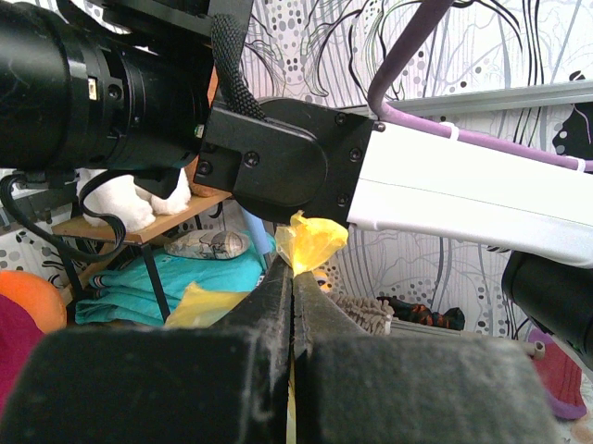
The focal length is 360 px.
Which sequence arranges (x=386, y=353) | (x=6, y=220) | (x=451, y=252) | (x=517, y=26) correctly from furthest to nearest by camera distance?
(x=451, y=252) > (x=517, y=26) > (x=6, y=220) > (x=386, y=353)

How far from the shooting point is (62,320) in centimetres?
48.7

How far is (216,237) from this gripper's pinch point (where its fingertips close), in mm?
472

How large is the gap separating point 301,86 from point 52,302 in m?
0.606

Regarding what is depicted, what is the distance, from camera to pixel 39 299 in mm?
462

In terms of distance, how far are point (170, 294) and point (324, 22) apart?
577mm

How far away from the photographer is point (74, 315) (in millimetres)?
576

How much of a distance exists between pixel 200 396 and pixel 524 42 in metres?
0.704

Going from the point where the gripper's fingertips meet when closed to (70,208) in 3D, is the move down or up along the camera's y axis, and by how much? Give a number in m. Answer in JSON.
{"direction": "up", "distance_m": 0.046}

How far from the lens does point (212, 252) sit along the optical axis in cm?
58.7

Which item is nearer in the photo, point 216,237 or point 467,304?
point 216,237

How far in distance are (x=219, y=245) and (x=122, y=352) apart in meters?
0.563

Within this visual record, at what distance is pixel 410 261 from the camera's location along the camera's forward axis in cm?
81.2

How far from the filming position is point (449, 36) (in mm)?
599

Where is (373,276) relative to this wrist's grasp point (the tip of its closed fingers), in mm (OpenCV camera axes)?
(191, 104, 732)

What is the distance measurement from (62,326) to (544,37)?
817 mm

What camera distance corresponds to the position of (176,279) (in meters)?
0.533

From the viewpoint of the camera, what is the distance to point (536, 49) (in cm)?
54.9

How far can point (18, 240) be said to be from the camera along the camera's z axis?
528 millimetres

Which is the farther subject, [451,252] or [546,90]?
[451,252]

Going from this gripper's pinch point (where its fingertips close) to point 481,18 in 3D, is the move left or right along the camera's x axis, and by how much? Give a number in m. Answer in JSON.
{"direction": "right", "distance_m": 0.297}

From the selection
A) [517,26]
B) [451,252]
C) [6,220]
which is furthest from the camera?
[451,252]

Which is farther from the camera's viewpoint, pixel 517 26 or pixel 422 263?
pixel 422 263

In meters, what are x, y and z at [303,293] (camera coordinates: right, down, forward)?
(0.002, 0.019, 0.103)

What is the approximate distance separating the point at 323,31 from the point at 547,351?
27.32 inches

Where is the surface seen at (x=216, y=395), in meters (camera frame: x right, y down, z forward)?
(-0.007, 0.015, 0.031)

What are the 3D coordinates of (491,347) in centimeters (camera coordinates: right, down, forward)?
(1.9, 1.2, 3.4)
